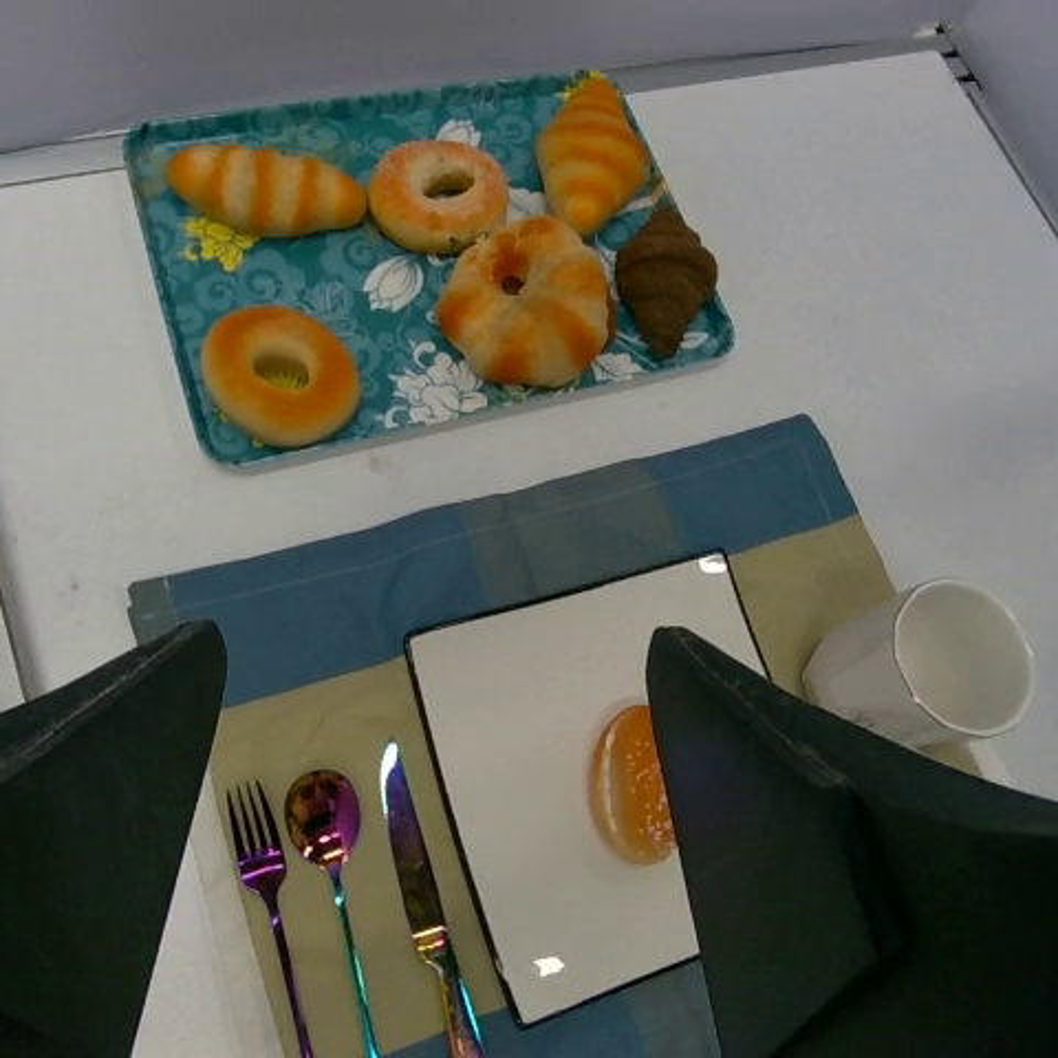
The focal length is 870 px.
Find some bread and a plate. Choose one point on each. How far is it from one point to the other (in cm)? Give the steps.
Bread: pixel (629, 781), depth ≈ 46.5 cm
Plate: pixel (521, 730), depth ≈ 49.1 cm
Difference in the image plane ≈ 6.1 cm
Depth difference = 49.1 − 46.5 = 2.6 cm
Straight-line distance = √(difference in the image plane² + depth difference²) = √(6.1² + 2.6²) = 6.6 cm
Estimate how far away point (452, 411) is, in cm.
56.1
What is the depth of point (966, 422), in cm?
63.4
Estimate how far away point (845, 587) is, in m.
0.564
